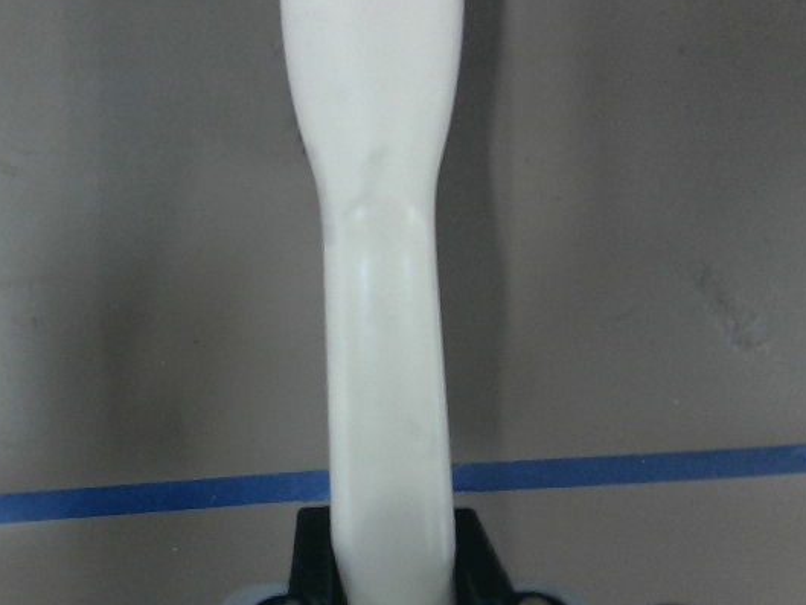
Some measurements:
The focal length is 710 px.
[request] Say the move that gets the fingers lined up with the brush handle at (381,240). Report lengths in m.
[reply] left: 0.002 and up: 0.072
